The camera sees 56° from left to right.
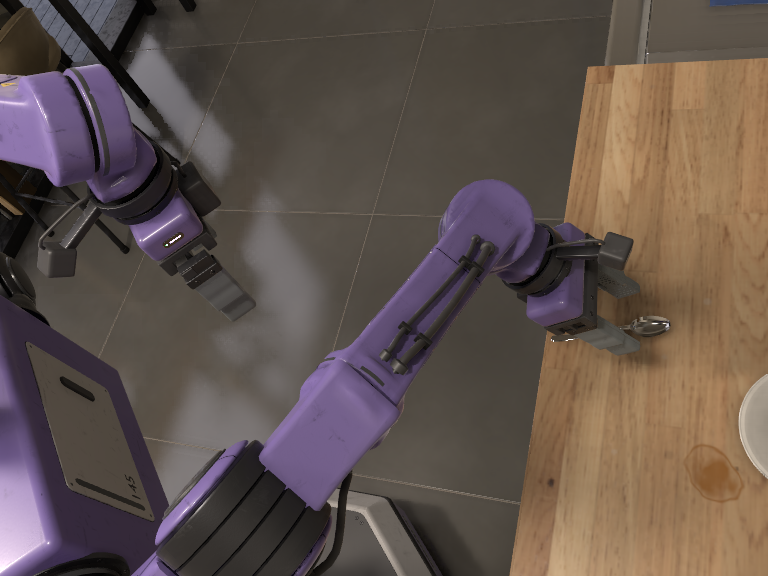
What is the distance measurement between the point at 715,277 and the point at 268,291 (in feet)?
5.14

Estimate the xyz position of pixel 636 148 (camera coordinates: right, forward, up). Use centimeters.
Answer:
(34.8, 100.2, 19.3)

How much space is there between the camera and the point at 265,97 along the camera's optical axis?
8.865ft

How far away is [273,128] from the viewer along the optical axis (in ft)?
8.55

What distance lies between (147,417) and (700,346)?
5.650 ft

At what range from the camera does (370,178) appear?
234.7 centimetres

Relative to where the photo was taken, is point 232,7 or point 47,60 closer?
point 47,60

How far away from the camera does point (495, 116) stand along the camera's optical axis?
2314 mm

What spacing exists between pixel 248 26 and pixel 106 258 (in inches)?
44.24

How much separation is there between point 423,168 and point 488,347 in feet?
2.20

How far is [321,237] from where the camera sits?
2.29 meters

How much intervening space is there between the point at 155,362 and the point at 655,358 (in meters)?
1.74

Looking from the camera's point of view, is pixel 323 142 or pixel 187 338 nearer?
pixel 187 338

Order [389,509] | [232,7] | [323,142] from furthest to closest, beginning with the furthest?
[232,7], [323,142], [389,509]

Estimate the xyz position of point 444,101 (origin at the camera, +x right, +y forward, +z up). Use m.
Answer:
(0.201, 2.414, 0.620)

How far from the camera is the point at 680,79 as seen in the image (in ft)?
3.40

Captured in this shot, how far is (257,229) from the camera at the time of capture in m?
2.39

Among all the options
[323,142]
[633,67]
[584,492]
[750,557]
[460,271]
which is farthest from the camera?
[323,142]

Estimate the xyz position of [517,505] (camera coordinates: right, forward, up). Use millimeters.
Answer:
(314, 1709, -512)

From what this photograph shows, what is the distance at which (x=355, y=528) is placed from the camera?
1.54 metres

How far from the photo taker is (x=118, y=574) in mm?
683

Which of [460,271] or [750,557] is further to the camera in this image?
[750,557]

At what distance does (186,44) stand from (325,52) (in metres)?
0.68
